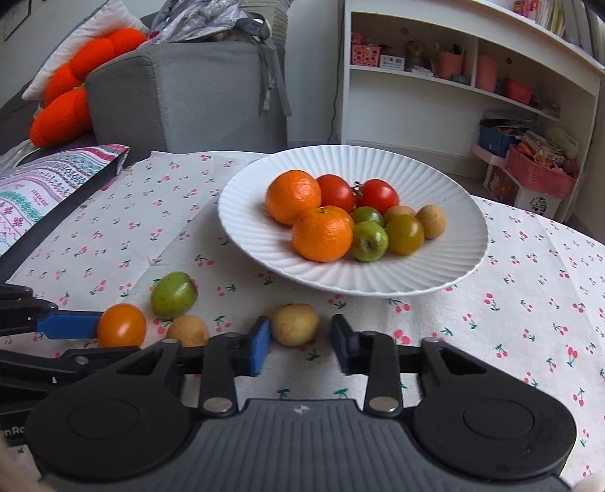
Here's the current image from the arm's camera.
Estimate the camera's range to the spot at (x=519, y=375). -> It's roughly 129 mm from the lens.
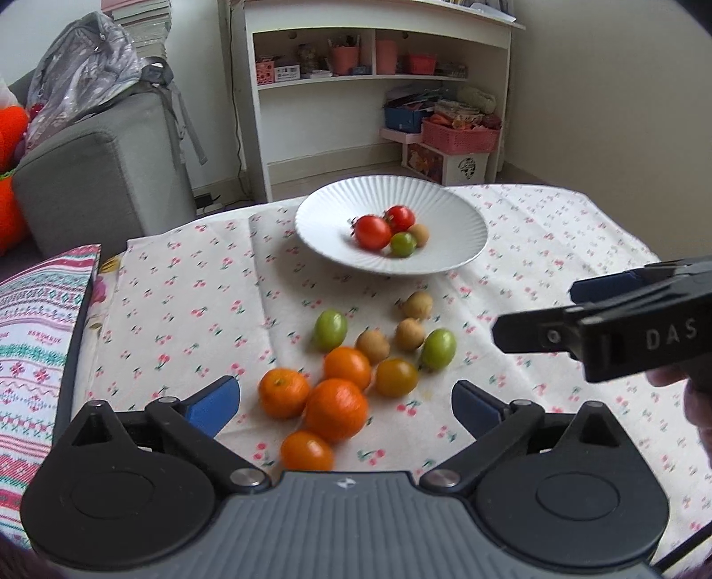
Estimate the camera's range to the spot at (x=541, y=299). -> It's roughly 311 mm from the lens.
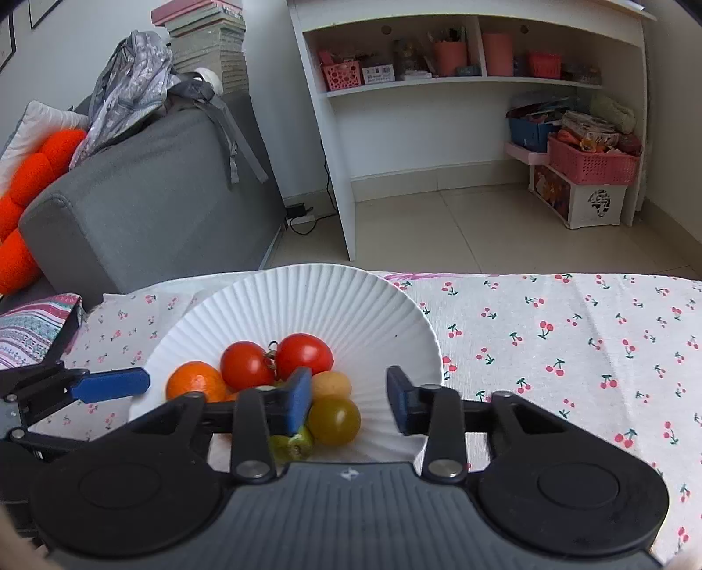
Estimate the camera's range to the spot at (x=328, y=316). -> It's roughly 242 mm from the lens.
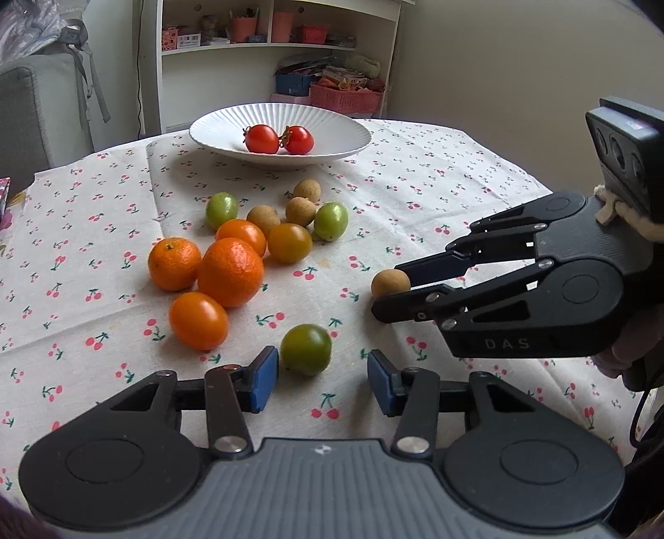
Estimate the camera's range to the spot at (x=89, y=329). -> It's roughly 159 mm from the lens.
